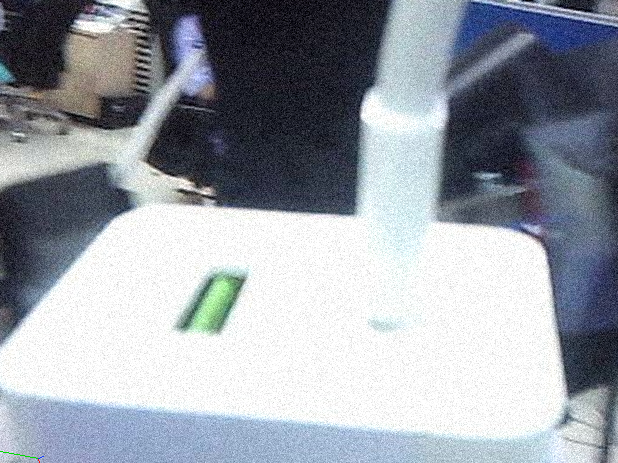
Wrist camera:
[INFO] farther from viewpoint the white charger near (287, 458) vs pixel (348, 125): Pixel (348, 125).
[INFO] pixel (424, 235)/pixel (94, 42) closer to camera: Pixel (424, 235).
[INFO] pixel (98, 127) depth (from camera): 424.9 cm.
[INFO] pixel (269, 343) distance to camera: 6.5 cm.
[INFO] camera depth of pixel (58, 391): 6.2 cm.
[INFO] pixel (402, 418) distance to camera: 5.9 cm.
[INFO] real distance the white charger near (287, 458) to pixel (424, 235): 2.2 cm.
